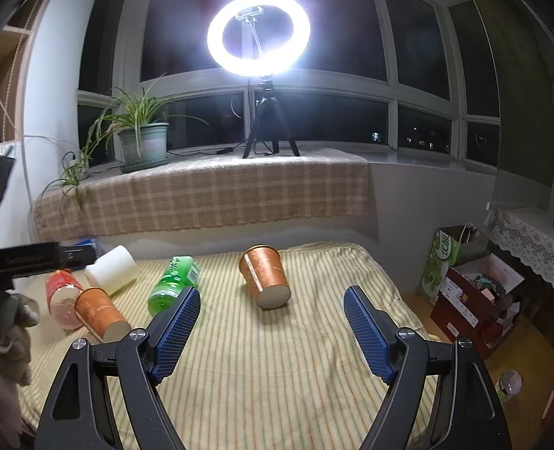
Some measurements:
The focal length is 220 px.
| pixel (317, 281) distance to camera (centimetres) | 36.3 |
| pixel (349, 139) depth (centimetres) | 121.8 |
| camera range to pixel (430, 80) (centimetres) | 107.3 |
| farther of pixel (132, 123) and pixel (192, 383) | pixel (132, 123) |
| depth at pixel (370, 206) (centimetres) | 50.7 |
